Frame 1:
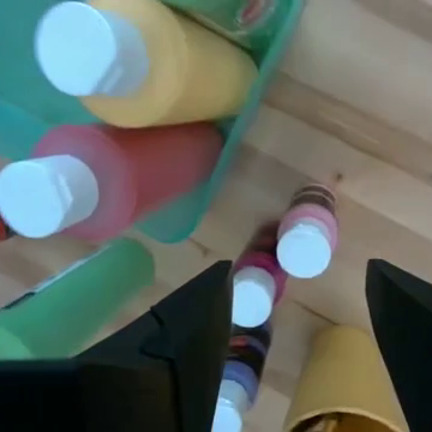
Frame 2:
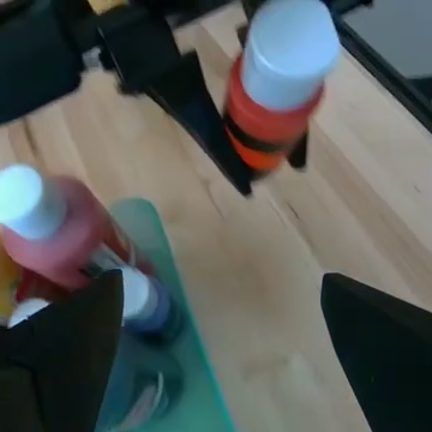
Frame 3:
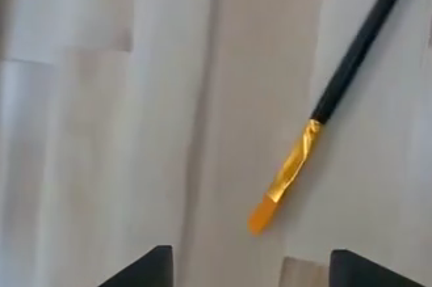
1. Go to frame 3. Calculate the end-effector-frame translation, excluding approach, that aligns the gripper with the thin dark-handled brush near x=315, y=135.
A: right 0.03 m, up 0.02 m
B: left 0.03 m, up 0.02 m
A
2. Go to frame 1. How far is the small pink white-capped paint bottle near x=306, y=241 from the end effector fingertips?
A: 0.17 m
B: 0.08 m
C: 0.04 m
B
